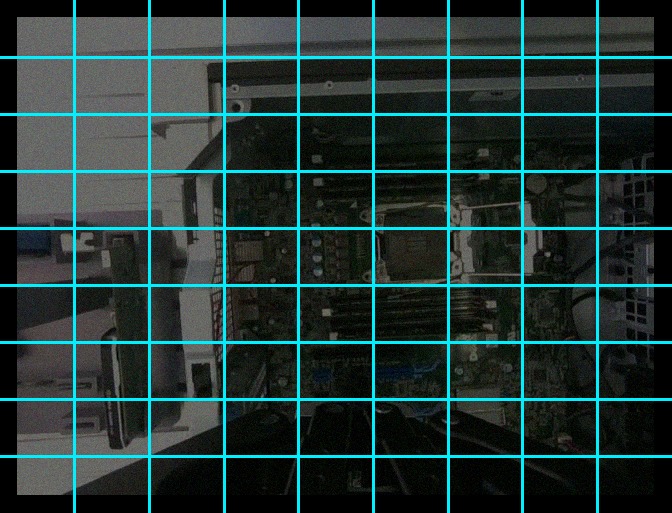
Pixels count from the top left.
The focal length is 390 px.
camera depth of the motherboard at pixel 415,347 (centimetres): 36.5
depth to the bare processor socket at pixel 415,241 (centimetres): 35.9
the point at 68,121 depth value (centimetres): 36.5
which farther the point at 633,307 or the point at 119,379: point at 633,307
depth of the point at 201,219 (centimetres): 22.0
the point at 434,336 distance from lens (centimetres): 36.5
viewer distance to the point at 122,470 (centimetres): 7.7
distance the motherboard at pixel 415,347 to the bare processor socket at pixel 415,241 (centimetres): 9.8
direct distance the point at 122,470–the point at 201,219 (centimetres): 16.0
